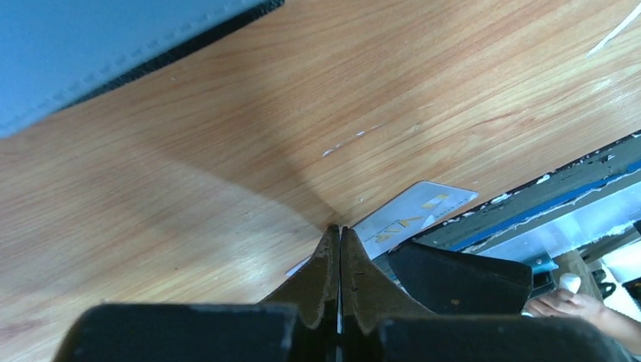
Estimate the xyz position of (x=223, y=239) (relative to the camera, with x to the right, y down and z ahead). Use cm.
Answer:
(-3.1, 1.9, 12.3)

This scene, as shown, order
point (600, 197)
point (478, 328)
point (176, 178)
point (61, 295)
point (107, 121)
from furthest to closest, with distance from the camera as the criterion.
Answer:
point (600, 197) > point (61, 295) > point (176, 178) > point (107, 121) > point (478, 328)

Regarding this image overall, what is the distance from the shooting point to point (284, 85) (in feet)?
0.233

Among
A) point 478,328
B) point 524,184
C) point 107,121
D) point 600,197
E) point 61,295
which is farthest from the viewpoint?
point 600,197

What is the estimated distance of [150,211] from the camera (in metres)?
0.095

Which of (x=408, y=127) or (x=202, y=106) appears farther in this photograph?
(x=408, y=127)

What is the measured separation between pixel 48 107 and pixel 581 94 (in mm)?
135

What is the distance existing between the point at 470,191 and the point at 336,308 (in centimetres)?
11.0

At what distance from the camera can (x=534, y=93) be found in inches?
4.07

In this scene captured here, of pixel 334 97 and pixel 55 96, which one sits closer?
pixel 55 96

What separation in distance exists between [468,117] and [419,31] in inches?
1.67

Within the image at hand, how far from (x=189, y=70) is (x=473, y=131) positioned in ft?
0.279

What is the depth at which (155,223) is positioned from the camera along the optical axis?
0.100m

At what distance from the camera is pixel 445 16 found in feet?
0.223

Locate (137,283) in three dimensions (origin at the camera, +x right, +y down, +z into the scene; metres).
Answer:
(-0.063, 0.036, 0.133)

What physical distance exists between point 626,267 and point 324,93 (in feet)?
3.134

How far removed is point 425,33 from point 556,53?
44 millimetres

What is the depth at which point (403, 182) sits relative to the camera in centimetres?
13.0

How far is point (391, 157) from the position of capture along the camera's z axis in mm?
111

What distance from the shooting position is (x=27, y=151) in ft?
0.217

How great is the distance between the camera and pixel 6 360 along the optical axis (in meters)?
0.159

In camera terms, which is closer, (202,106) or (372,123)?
(202,106)

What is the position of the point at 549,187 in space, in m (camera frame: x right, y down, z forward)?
(0.131, 0.004, 0.205)
